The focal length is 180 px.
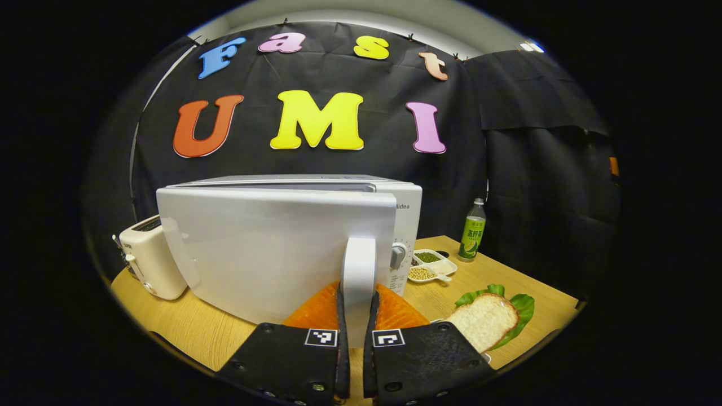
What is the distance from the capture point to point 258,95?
0.474 m

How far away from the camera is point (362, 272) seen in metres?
0.103

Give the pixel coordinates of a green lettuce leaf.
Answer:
[524, 307]

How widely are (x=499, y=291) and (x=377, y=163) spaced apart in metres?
0.612

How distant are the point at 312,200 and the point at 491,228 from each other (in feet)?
3.226

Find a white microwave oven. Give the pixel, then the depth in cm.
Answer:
(403,220), 23.7 cm

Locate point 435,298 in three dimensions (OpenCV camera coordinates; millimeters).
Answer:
(156, 212, 301)

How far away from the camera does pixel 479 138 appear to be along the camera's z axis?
2.393ft

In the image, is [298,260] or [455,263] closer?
[298,260]

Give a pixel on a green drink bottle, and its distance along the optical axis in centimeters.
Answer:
(471,237), 41.9 centimeters

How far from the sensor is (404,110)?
2.143 feet

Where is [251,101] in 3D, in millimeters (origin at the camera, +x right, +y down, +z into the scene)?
(-397, -444, 471)

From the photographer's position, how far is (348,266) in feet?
0.343

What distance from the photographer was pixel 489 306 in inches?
5.69

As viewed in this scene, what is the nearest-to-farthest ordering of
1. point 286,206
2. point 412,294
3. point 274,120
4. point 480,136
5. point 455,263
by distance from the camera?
1. point 286,206
2. point 412,294
3. point 455,263
4. point 274,120
5. point 480,136

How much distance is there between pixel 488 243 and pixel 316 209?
101.0 centimetres

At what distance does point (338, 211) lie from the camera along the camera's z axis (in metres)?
0.120

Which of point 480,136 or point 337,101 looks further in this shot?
point 480,136

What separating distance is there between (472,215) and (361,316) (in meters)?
0.443

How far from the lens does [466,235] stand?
0.435m

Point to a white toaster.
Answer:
(149, 262)
